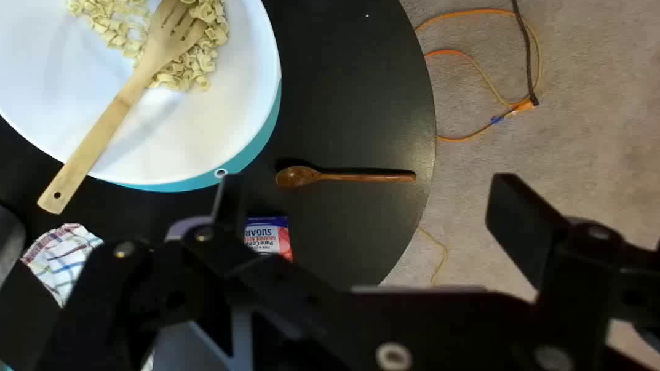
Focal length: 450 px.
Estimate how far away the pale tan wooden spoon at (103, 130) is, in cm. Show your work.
Real span: about 27.4 cm
Edges: (48, 211), (188, 8)
Span in pixels = sqrt((188 - 48)^2 + (211 - 8)^2) = 247 px
Depth = focal length * real span / span in pixels = 450 * 27.4 / 247 = 49.9 cm
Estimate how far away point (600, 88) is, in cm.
157.0
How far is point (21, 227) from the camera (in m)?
0.716
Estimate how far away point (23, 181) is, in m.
0.683
